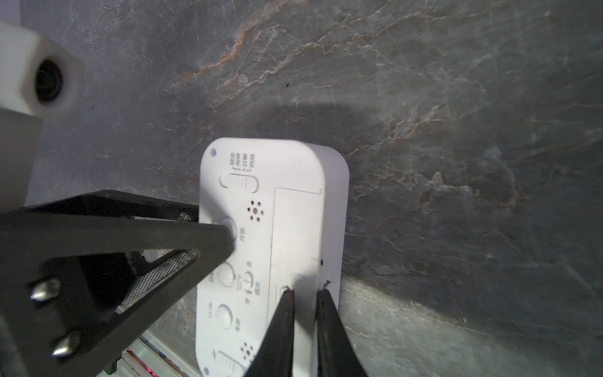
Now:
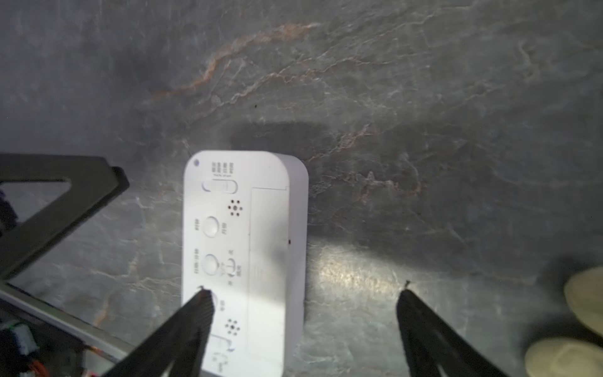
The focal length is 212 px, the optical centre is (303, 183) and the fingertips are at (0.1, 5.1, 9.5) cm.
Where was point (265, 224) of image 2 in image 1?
[291, 235]
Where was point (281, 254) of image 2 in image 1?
[310, 276]
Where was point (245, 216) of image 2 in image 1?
[266, 222]
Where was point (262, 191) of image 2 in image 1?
[288, 192]
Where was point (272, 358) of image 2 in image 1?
out of view
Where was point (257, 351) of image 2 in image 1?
out of view
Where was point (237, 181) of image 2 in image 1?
[259, 178]
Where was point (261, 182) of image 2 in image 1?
[288, 180]
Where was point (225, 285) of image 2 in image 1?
[242, 302]
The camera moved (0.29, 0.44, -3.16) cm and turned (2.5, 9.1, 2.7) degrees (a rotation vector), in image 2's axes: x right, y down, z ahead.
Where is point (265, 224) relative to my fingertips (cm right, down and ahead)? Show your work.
Match in image 1: (291, 235)
Lens distortion: small
Without the rotation = (291, 235) rotated by (-2.5, -9.1, -2.7) degrees = (259, 247)
Disparity in y = 247 − 224 = 23 px
Pixels from centre = 247 − 183 = 64 px
Depth = (focal length × move down − pixels from centre × move ahead) / disparity = (212 × 0.44 − 64 × (-3.16)) / 23 = (93.28 − (-202.24)) / 23 = 295.52 / 23 = 12.8 cm
Right of the camera ≈ -2.3 cm
Down from the camera ≈ 2.3 cm
From the fingertips = (right, down, depth) − fingertips = (-2.3, 2.3, 12.8) − (0.1, 5.1, 9.5) = (-2.4, -2.8, 3.3) cm
Would the fingertips close on that exact spot? no
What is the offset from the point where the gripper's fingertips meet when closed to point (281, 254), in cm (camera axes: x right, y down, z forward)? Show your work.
Match in image 1: (310, 276)
Lens distortion: small
Without the rotation = (310, 276) rotated by (-2.5, -9.1, -2.7) degrees = (281, 288)
Disparity in y = 288 − 254 = 34 px
Pixels from centre = 288 − 183 = 105 px
Depth = (focal length × move down − pixels from centre × move ahead) / disparity = (212 × 0.44 − 105 × (-3.16)) / 34 = (93.28 − (-331.8)) / 34 = 425.08 / 34 = 12.5 cm
Right of the camera ≈ -1.3 cm
Down from the camera ≈ 3.9 cm
From the fingertips = (right, down, depth) − fingertips = (-1.3, 3.9, 12.5) − (0.1, 5.1, 9.5) = (-1.4, -1.2, 3.0) cm
Would the fingertips close on that exact spot? no
